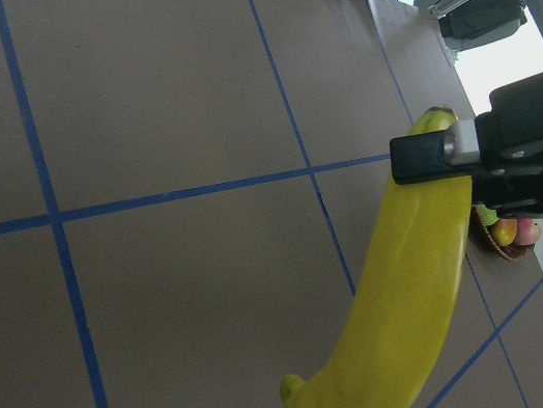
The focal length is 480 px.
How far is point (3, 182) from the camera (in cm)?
42.9
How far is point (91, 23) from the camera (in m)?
0.556
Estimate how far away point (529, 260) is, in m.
1.225
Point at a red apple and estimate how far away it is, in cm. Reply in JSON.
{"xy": [503, 232], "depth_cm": 105.0}
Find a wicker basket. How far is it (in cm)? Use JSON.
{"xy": [512, 252], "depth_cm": 108.2}
